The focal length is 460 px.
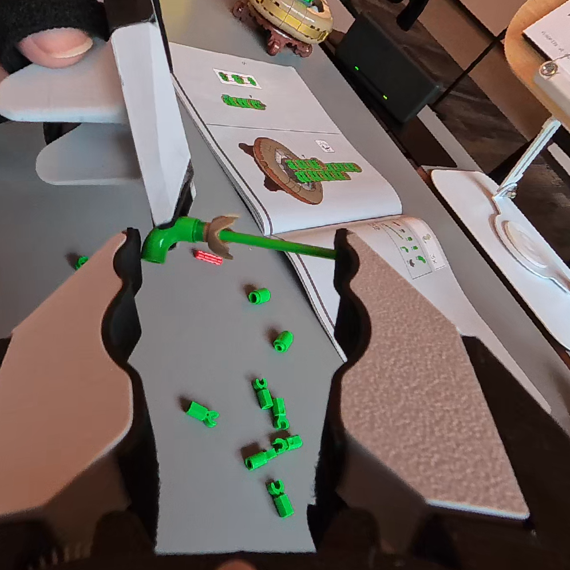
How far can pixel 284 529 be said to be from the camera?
19.6cm

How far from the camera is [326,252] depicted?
0.465 ft

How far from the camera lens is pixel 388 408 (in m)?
0.078

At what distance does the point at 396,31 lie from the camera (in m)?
3.907

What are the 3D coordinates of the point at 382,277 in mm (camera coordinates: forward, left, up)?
(111, -22, 2)

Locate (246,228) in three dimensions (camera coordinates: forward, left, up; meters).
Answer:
(0.291, 0.027, 0.037)

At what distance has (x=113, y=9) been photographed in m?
0.139

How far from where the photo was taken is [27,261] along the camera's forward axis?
0.629 ft

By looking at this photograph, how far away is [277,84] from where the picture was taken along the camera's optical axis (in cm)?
43.1

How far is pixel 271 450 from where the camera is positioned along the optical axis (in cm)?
20.5

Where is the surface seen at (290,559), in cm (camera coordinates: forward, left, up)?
(5.4, 0.0, -3.1)

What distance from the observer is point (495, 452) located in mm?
73
